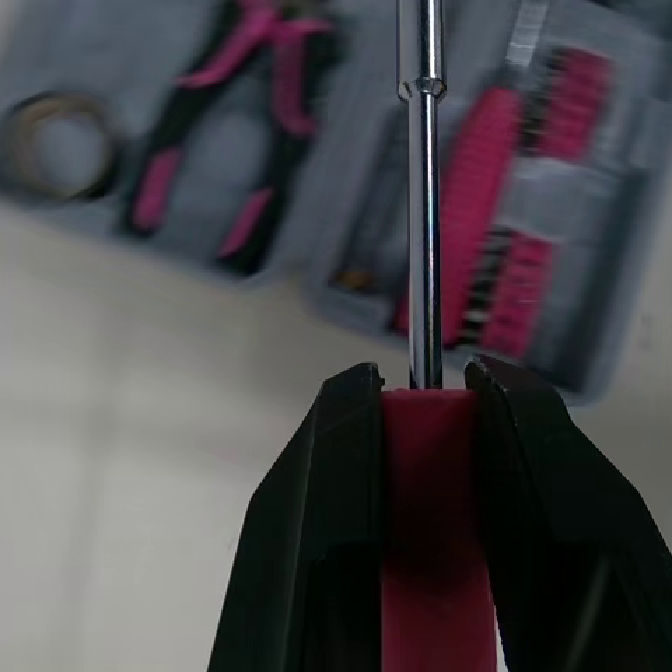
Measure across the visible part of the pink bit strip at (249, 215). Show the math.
Actual size ≈ 2.8 cm
Opposite edges: (227, 255), (264, 189)
Size in the image = √((264 − 227)² + (255 − 189)²) = 76 px
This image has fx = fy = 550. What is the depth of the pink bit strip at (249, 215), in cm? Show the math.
Distance from the camera = focal length × actual size ÷ size in the image = 550 × 2.8 ÷ 76 = 20.3 cm
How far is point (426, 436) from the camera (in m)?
0.079
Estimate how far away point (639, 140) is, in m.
0.223
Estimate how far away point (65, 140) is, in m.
0.201
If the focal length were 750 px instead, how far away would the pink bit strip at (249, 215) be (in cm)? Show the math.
Distance from the camera = focal length × actual size ÷ size in the image = 750 × 2.8 ÷ 76 = 27.6 cm
